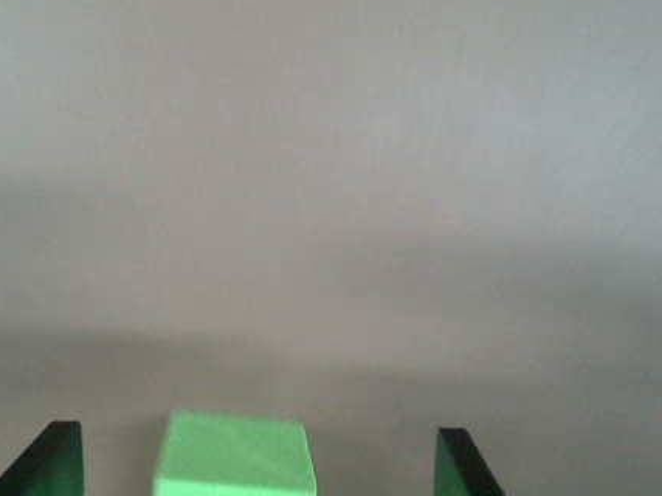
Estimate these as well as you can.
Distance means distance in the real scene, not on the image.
The estimated distance from point (498, 298) to point (37, 234) is 0.216 metres.
In camera coordinates, point (541, 318) has a depth of 0.299 metres.
Of point (205, 482) and point (210, 104), nearest the camera position is point (205, 482).
The range from the camera to point (543, 42) is 0.280 metres.
The estimated depth of point (37, 234) from the camera is 0.260 metres.
